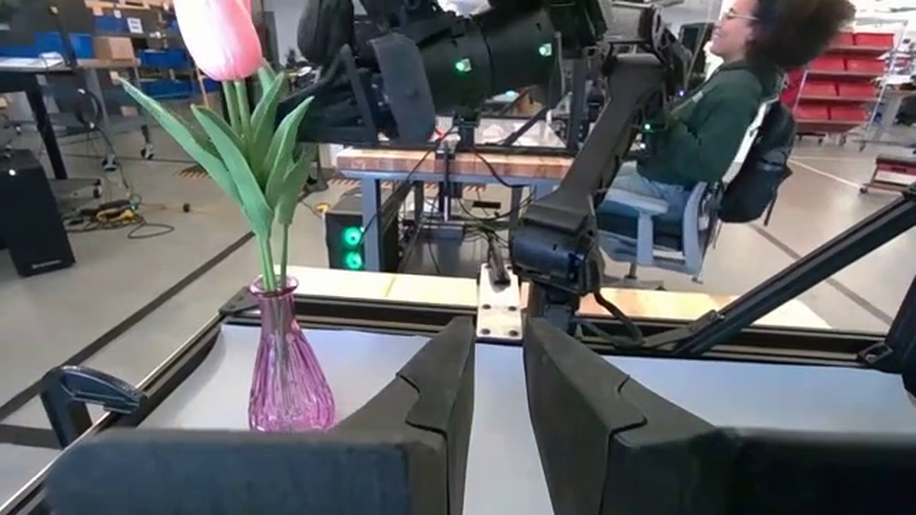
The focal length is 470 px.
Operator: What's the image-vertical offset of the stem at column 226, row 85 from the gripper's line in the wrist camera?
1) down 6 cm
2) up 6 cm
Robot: 2
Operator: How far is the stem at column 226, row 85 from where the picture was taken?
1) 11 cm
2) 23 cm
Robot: 2
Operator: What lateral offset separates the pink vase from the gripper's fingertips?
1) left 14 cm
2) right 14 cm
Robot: 1
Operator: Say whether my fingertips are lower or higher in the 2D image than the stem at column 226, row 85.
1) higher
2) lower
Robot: 2
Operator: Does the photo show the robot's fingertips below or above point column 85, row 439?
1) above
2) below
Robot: 1
